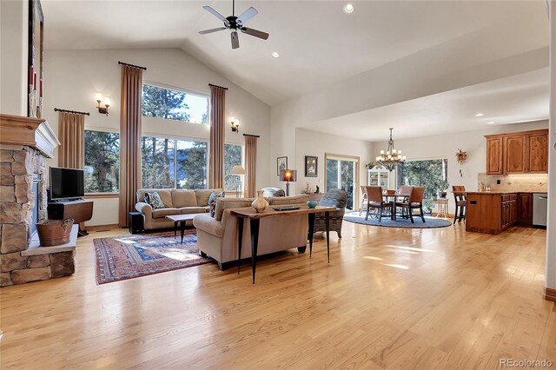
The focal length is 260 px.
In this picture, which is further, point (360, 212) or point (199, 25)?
point (360, 212)

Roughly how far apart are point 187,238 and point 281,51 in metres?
4.52

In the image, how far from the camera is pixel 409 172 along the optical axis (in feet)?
32.4

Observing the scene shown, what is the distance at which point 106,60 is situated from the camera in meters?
6.06

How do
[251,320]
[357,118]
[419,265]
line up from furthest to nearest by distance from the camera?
[357,118], [419,265], [251,320]

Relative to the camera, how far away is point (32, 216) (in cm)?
324

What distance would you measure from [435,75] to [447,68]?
213 millimetres

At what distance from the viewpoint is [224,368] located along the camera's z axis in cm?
152

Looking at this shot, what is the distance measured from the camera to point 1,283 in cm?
267

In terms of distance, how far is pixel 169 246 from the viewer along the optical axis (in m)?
4.37

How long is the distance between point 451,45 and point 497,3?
90 cm

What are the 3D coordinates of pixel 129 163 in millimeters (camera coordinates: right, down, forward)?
(-3519, -503, 6184)

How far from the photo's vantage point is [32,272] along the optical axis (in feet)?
9.19

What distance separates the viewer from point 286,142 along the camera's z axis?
27.1 feet

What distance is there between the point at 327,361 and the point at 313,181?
705 centimetres

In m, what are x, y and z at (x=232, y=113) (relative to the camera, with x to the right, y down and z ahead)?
(-1.40, -2.20, 8.04)

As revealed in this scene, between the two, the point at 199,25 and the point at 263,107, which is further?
the point at 263,107

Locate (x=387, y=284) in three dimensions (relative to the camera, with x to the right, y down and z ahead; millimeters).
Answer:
(1168, 1066, 2805)

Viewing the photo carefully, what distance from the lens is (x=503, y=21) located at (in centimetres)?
406

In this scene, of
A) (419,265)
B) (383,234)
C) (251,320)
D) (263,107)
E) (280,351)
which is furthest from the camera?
(263,107)

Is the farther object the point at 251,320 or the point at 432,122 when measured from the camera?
the point at 432,122

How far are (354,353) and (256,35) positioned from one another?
161 inches

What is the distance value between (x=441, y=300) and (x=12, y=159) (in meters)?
4.51
